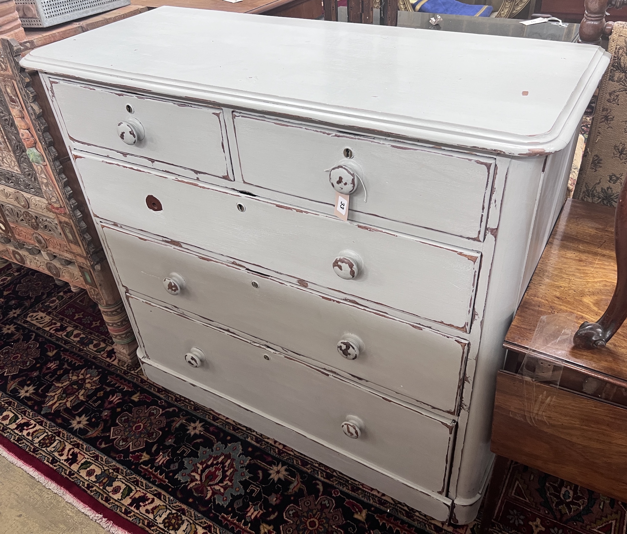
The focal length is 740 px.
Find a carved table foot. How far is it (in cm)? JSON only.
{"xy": [119, 331], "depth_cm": 229.2}
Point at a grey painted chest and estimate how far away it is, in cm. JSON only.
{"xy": [281, 244], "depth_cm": 161.8}
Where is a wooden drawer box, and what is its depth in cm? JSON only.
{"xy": [291, 241], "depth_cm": 159.6}
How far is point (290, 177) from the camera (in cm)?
149.9
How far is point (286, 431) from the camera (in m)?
2.016
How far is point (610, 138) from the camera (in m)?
1.721
